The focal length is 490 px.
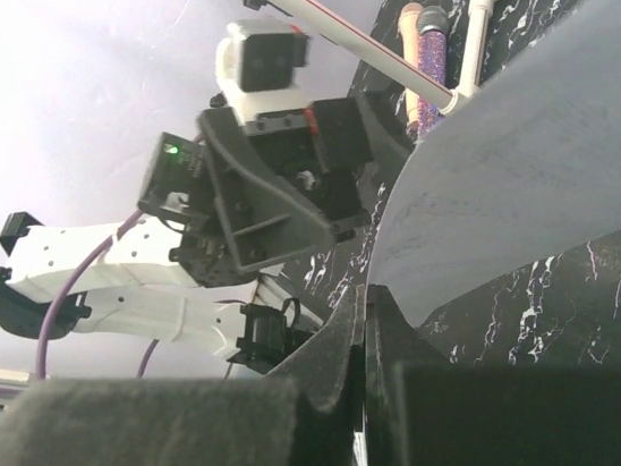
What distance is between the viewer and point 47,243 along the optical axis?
509 mm

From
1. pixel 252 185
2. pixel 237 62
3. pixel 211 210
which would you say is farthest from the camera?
pixel 211 210

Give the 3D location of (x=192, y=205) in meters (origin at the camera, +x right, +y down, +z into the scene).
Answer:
(-0.088, -0.021, 0.388)

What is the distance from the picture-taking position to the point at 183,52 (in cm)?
90.4

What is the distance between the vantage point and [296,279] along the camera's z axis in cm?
92.0

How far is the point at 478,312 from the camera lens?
514 millimetres

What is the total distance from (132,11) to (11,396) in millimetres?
664

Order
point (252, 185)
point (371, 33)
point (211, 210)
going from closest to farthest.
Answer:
point (252, 185), point (211, 210), point (371, 33)

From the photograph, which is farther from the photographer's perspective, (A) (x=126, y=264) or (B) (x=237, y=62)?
(A) (x=126, y=264)

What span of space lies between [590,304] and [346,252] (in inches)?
17.06

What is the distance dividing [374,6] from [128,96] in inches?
20.58

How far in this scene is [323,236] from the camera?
25.3 cm

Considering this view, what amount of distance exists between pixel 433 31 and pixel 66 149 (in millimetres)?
627

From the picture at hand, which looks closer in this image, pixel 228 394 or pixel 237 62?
pixel 228 394

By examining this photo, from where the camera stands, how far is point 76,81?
85.5 cm

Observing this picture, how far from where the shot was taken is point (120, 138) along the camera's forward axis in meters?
0.897

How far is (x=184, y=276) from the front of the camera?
47.5 cm

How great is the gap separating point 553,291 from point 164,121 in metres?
0.729

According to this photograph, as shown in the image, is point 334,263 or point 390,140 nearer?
point 390,140

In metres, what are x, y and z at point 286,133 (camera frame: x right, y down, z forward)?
(-0.015, -0.067, 0.335)

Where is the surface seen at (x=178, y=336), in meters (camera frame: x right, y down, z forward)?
(-0.163, 0.130, 0.644)

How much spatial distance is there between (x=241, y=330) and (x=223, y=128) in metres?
0.423

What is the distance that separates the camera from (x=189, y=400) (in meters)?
0.034
